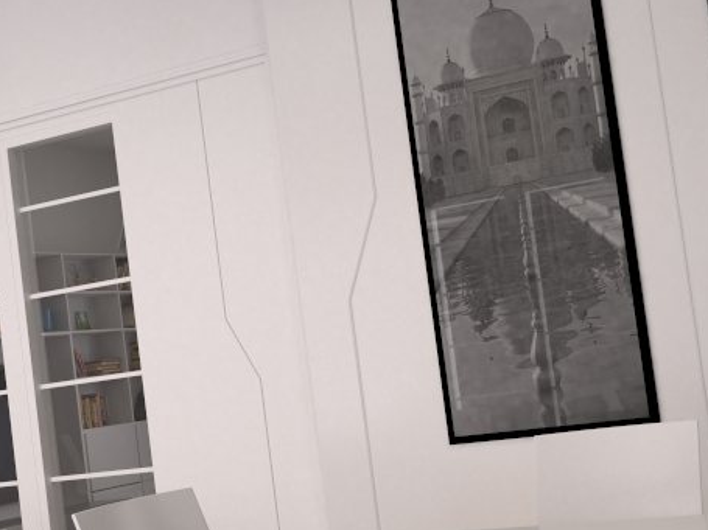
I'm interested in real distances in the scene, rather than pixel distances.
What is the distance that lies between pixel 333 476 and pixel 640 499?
5.67 ft

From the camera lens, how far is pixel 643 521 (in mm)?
3356

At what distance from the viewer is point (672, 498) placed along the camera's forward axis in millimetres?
3628

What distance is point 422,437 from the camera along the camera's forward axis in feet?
16.4

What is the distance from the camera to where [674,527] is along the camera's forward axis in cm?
318

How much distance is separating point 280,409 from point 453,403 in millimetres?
866

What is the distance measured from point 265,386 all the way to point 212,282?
1.61ft

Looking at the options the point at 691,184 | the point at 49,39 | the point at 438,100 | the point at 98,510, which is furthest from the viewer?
the point at 49,39

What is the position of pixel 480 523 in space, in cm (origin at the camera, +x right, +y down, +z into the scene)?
(45, 92, 489)

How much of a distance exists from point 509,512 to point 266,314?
1.32 m

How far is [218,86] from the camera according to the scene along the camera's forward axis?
5654 millimetres

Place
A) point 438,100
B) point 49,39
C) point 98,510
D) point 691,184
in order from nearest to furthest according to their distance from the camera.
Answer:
point 98,510, point 691,184, point 438,100, point 49,39

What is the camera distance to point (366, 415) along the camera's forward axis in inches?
202

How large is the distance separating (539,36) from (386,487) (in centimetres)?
172

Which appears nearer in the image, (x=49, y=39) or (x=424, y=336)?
(x=424, y=336)

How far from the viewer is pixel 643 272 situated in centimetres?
460

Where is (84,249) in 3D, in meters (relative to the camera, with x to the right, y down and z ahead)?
(-1.17, -0.07, 6.05)

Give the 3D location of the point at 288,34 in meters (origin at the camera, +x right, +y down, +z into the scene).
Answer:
(-0.25, -0.88, 5.29)

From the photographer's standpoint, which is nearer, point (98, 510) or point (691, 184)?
point (98, 510)

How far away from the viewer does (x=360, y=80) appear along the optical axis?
16.9ft

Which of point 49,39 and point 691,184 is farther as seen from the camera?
point 49,39

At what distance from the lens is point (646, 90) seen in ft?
15.1

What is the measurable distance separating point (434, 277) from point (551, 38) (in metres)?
0.94
